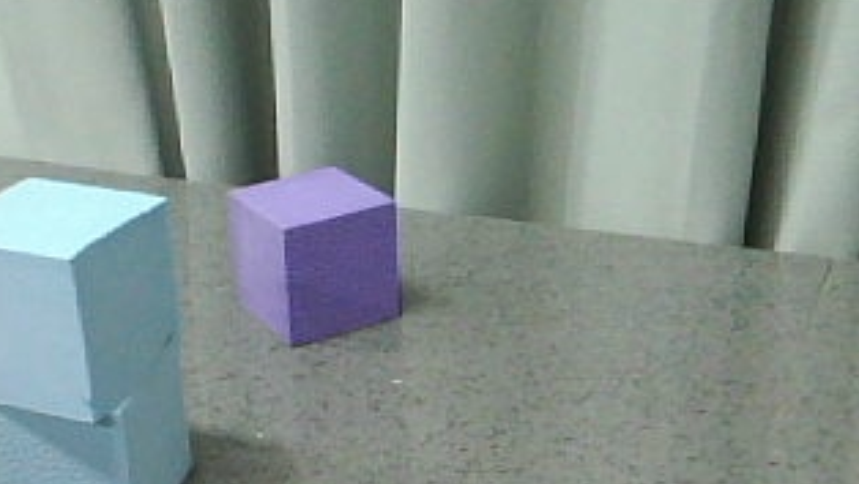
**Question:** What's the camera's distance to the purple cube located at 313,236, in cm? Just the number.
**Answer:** 60.8

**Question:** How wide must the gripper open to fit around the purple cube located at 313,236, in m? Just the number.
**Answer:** 0.079

